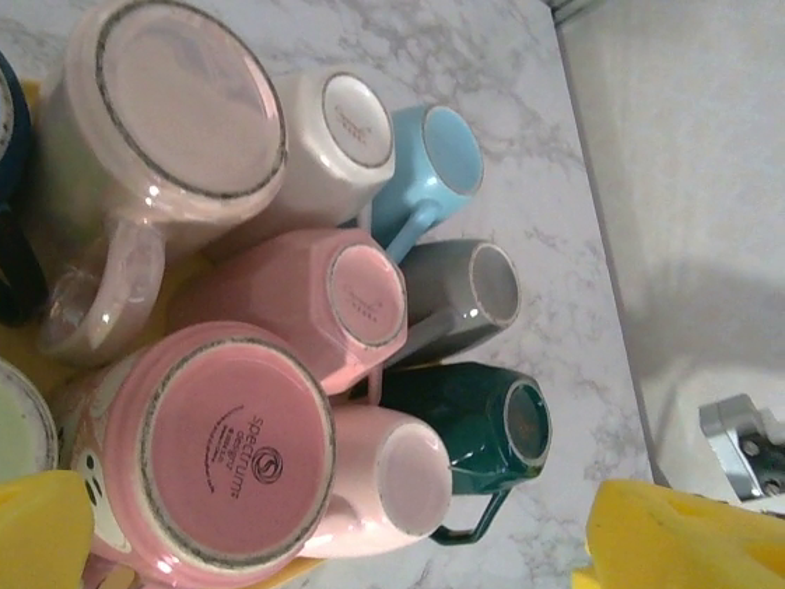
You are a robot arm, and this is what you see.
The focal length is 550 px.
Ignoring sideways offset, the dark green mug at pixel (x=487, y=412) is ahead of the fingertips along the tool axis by 16.3cm.
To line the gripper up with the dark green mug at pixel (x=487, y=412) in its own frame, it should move 7.6cm to the right and 10.5cm down.
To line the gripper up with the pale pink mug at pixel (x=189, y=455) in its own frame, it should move 4.6cm to the left and 4.1cm down.
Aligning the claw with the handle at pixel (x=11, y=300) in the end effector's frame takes 13.6cm to the left and 2.6cm down.
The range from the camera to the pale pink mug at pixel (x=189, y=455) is 16.6cm.
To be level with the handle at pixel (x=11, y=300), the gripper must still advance 13.1cm.
